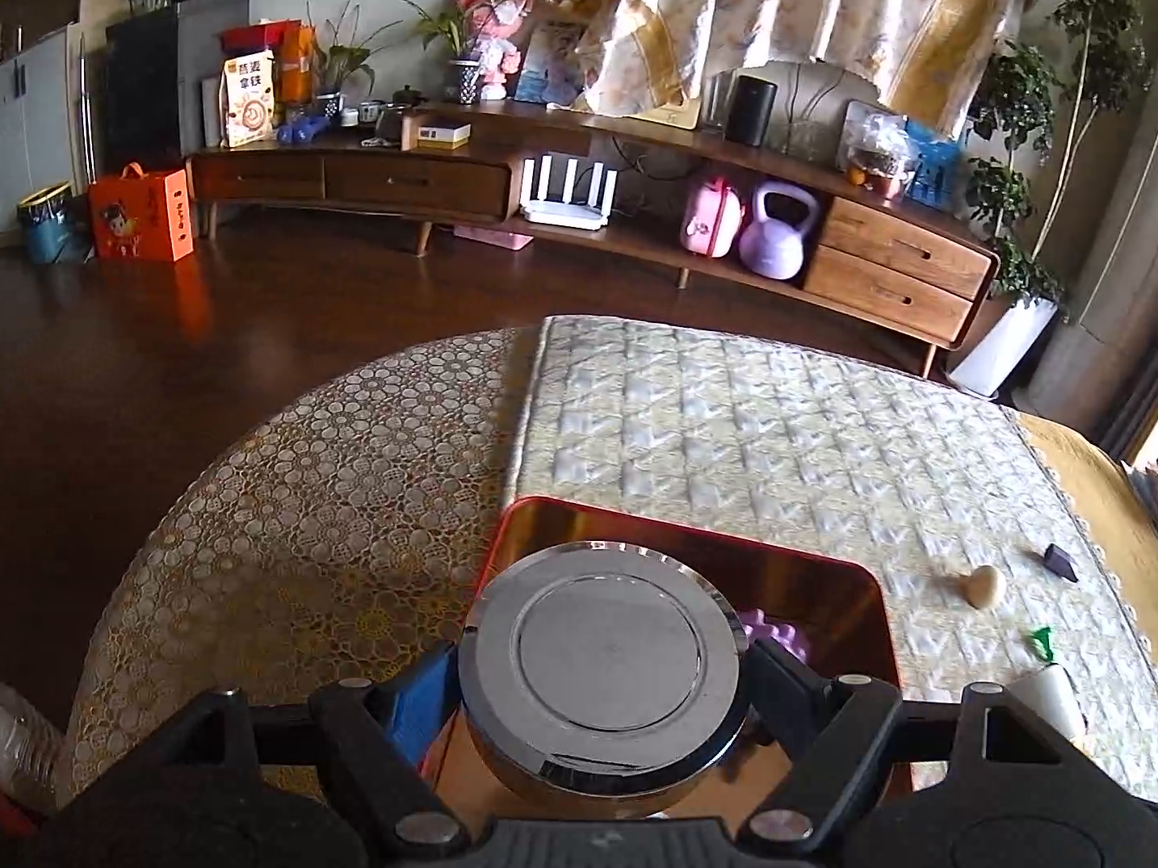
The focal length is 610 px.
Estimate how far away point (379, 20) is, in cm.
136.4
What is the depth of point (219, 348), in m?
1.231
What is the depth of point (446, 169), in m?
1.421
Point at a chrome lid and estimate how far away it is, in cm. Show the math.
Location: (600, 657)
Endpoints: (459, 668), (738, 668)
Span in pixels = 738 − 459 = 279 px
Real span ≈ 5.9 cm
Distance from the camera = focal length × real span / span in pixels = 610 × 5.9 / 279 = 12.9 cm
